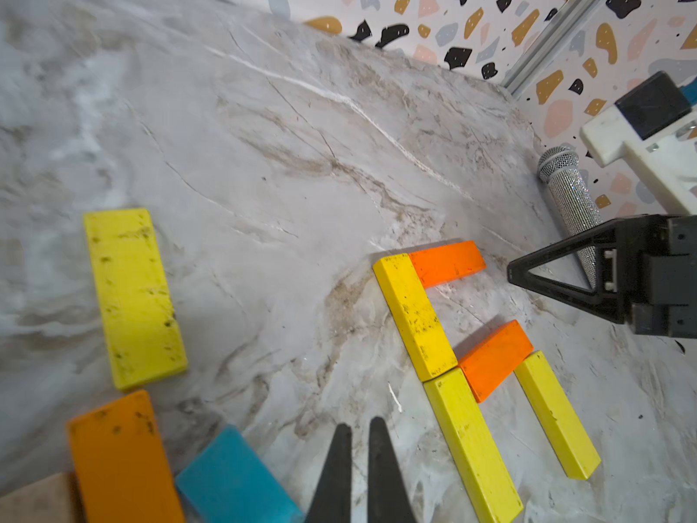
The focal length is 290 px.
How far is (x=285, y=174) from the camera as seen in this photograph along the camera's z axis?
246 mm

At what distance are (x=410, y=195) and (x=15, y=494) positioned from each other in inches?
12.12

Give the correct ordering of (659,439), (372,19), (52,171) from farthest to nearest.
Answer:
(372,19)
(659,439)
(52,171)

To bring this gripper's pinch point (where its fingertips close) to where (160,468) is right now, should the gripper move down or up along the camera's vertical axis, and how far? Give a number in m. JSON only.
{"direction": "down", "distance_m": 0.029}

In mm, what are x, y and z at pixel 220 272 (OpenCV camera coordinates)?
(-81, 7, 186)

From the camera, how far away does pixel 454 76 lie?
496 millimetres

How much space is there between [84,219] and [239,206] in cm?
8.5

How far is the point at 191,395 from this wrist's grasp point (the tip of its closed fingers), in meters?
0.101

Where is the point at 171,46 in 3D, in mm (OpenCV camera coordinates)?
(-150, -170, 256)

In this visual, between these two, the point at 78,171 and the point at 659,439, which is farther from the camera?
the point at 659,439

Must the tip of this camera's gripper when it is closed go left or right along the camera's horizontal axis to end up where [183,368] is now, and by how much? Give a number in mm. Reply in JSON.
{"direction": "left", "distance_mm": 83}

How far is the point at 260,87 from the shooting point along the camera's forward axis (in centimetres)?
28.1

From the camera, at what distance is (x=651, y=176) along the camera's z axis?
0.626 ft

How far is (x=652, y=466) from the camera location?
0.280 metres

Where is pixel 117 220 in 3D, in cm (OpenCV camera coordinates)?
(-12.5, -2.1, 16.1)

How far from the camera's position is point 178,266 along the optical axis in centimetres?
17.7

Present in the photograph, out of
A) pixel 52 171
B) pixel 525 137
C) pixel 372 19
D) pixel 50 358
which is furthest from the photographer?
pixel 525 137

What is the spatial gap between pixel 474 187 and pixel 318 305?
0.872ft

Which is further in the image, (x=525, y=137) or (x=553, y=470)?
(x=525, y=137)

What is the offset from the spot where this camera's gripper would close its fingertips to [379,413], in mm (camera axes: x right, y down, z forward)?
(20, 39, 95)

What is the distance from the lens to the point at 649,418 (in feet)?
1.023

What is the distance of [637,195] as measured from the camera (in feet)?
1.561

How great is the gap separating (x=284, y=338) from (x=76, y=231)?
0.419 ft

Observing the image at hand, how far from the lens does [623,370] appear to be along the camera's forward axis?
33.1 centimetres

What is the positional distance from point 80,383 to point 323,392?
0.393 ft

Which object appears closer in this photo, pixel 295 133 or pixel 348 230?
pixel 348 230

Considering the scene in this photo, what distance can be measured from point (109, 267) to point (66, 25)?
0.199 metres
